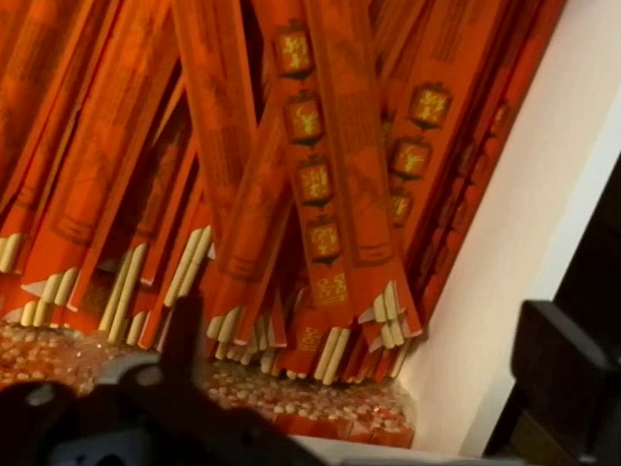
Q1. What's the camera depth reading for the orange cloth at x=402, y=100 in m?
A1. Not visible

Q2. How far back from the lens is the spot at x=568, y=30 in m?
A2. 0.283

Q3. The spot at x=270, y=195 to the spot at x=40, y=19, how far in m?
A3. 0.117

